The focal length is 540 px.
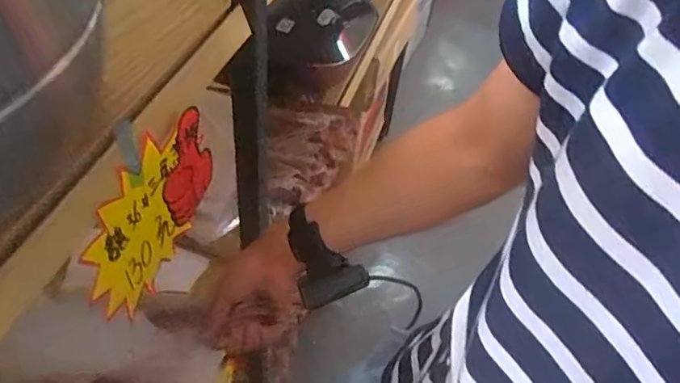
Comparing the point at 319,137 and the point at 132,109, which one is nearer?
the point at 132,109

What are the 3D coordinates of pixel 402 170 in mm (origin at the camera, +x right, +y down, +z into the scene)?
(54, -19, 469)

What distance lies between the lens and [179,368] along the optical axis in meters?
0.657

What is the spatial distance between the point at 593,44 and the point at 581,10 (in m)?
0.018

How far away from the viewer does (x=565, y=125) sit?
0.966ft

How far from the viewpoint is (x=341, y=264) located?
0.553 meters

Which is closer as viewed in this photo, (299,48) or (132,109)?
(132,109)

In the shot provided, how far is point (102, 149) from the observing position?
358mm

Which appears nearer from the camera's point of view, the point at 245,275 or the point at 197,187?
the point at 197,187

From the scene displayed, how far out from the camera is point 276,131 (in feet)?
2.904

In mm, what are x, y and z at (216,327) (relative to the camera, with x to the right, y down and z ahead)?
(-130, 143, 569)

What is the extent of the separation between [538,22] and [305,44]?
83.6 centimetres

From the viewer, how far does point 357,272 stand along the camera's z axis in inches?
21.86

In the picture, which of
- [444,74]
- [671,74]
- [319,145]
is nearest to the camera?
[671,74]

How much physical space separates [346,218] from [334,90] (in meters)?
0.666

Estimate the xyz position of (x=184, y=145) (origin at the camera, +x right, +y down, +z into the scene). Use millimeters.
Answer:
(-121, -36, 421)

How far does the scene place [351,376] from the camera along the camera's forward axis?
0.592 metres

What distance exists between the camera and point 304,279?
553 mm

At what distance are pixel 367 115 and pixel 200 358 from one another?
101.8 cm

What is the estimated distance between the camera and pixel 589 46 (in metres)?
0.249

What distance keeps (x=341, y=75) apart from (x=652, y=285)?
3.252 ft

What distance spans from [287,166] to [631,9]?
0.667 metres

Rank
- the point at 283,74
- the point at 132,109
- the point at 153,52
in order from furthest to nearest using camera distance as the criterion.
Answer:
the point at 283,74
the point at 153,52
the point at 132,109
